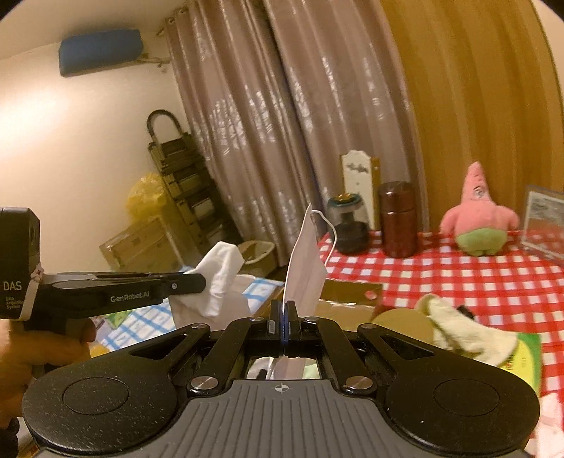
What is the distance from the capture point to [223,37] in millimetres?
1548

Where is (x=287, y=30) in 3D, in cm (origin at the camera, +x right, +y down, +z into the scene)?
(4.0, -141.9, 133.2)

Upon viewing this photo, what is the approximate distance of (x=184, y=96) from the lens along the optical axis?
6.634 ft

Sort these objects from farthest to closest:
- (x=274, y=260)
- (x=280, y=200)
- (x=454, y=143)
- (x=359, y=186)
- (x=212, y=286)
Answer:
(x=274, y=260), (x=280, y=200), (x=359, y=186), (x=454, y=143), (x=212, y=286)

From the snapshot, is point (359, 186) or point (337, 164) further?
point (337, 164)

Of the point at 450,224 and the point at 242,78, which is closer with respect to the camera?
the point at 450,224

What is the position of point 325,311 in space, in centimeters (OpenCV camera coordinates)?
(9.9, 15.2, 57.2)

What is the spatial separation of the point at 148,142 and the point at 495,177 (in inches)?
91.67

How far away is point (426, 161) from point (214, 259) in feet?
2.206

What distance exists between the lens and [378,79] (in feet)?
4.067

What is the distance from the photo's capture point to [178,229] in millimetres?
2050

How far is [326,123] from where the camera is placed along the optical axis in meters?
1.589

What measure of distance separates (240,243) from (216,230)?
10.30 inches

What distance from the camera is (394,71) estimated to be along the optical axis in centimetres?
119.5

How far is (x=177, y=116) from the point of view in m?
2.145

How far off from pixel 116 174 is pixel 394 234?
1.952 metres

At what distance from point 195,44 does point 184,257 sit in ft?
6.143

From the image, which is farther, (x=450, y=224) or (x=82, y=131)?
(x=82, y=131)

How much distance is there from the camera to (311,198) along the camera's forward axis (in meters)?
1.852

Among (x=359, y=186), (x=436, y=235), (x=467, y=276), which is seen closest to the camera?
(x=467, y=276)

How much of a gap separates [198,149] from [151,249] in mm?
1187

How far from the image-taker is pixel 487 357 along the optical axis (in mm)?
242

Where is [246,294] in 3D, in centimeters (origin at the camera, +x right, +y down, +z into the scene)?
(-16.5, 23.6, 122.0)
